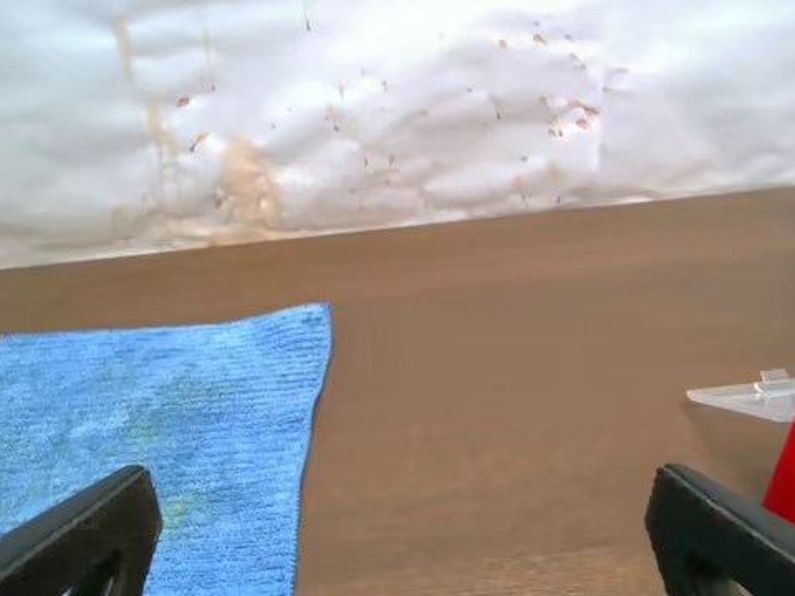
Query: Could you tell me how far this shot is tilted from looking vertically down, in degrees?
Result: about 59°
